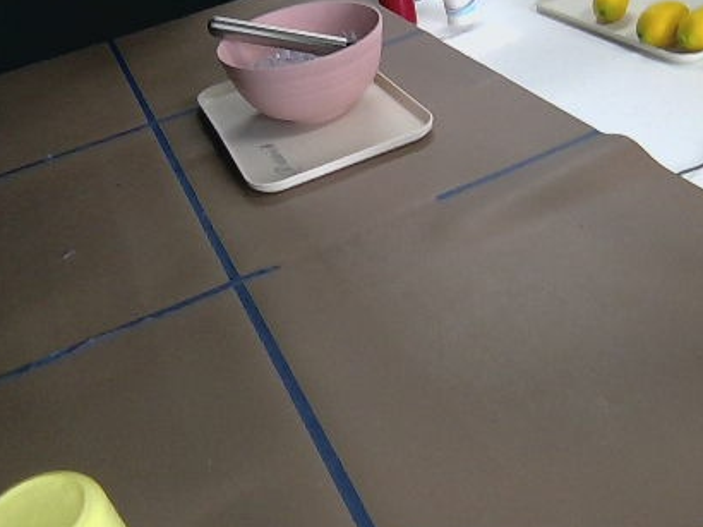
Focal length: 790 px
Tell me which of the surface at (x=139, y=109) and the surface at (x=390, y=332) sits nearer to the lens.
the surface at (x=390, y=332)
which one is more distant the surface at (x=540, y=21) or the surface at (x=408, y=496)
the surface at (x=540, y=21)
Looking at this photo, what's the depth of the surface at (x=453, y=404)? No need to be exact. Don't use digits.
fifty-five centimetres
